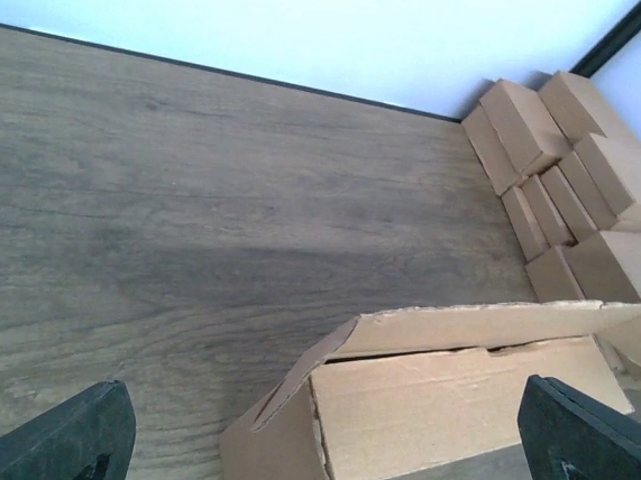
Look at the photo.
Less than 80 centimeters between the lens and the spot at [368, 279]?
=> Yes.
How far away from the viewer does the spot at [289, 387] sit?
=> About 21.3 centimeters.
Which lies at the greater depth: the spot at [502, 217] or the spot at [248, 342]?
=> The spot at [502, 217].
Find the distance between the spot at [368, 279] and the spot at [33, 10].
=> About 51.8 centimeters.
I'd like the distance from the camera to the spot at [33, 10].
=> About 53.0 centimeters.
depth of the spot at [585, 117]
=> About 72.8 centimeters.
Please tell me the depth of the spot at [47, 149] as seen from the camera.
=> About 44.4 centimeters.
If you stretched a string from the spot at [585, 117] straight to the spot at [289, 387], how long would it be?
=> About 74.4 centimeters.
